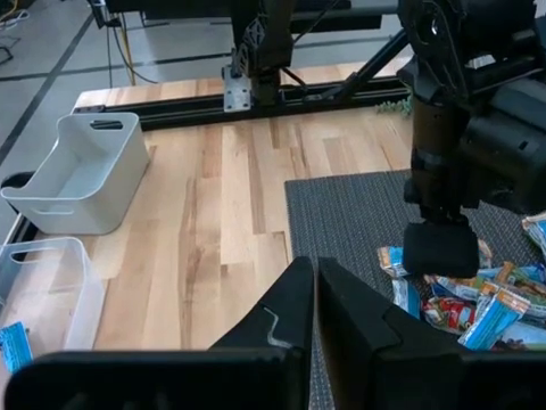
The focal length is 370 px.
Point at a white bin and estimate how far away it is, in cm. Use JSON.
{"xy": [83, 154], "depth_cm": 63.3}
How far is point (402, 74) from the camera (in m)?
0.310
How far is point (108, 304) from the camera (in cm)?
44.7
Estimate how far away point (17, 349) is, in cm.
38.1
